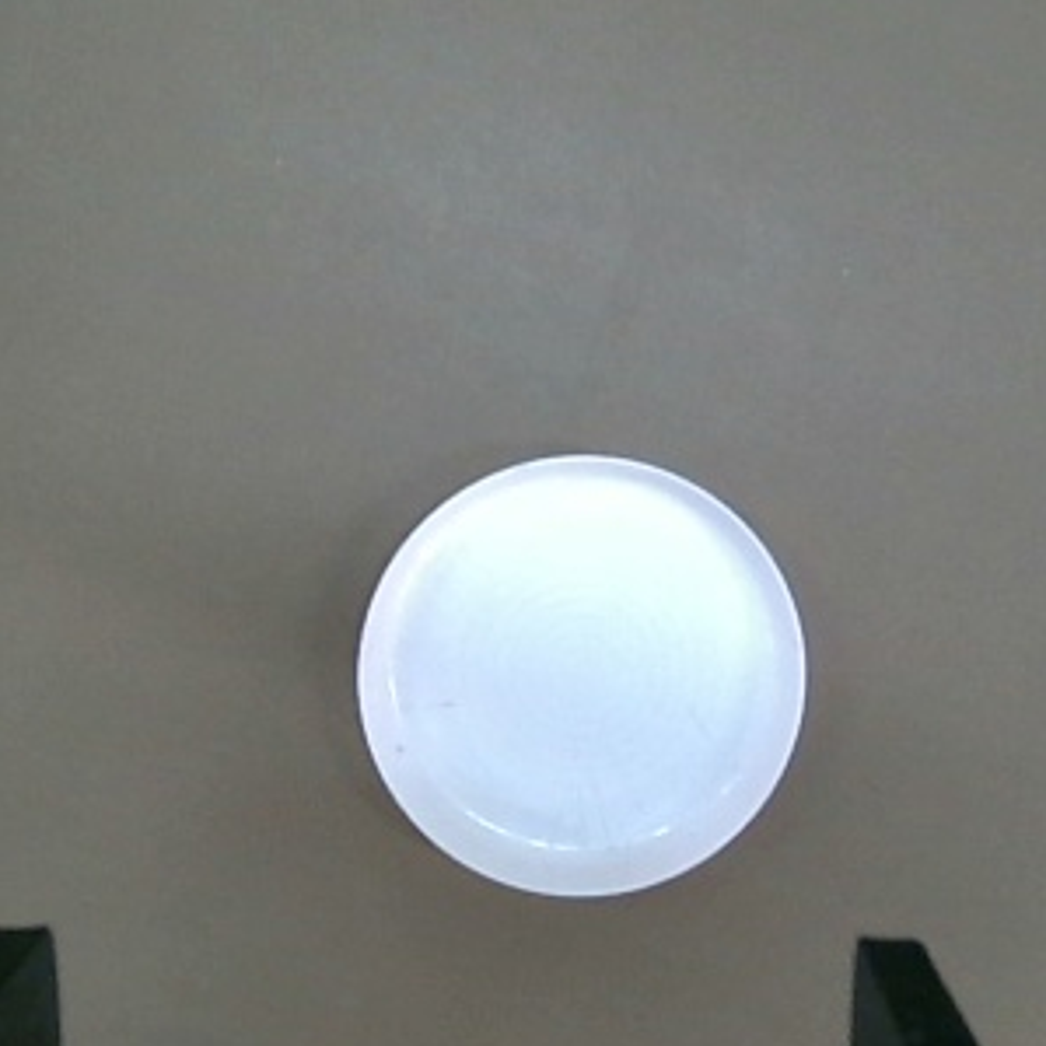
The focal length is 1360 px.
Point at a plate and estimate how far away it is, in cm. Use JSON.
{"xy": [585, 645], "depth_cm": 57.0}
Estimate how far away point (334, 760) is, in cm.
57.9
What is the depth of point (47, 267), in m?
0.564
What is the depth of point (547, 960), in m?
0.585
